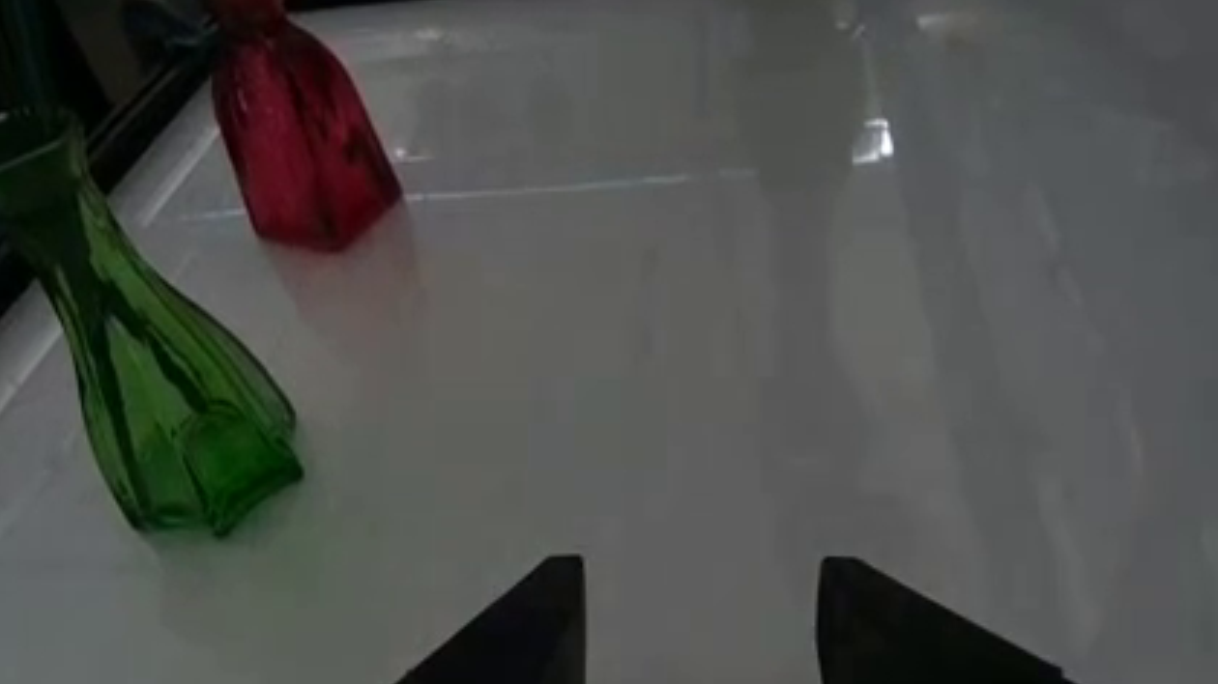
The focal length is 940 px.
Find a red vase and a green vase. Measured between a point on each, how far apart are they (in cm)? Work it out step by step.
Red vase: pixel (320, 186), depth ≈ 39.8 cm
Green vase: pixel (187, 407), depth ≈ 28.8 cm
Offset in the image plane ≈ 9.8 cm
Depth offset = 39.8 - 28.8 = 11.0 cm
Total distance = √(offset in the image plane² + depth offset²) = √(9.8² + 11.0²) = 14.7 cm
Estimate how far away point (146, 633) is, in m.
0.282
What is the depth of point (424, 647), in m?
0.266
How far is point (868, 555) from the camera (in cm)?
26.9
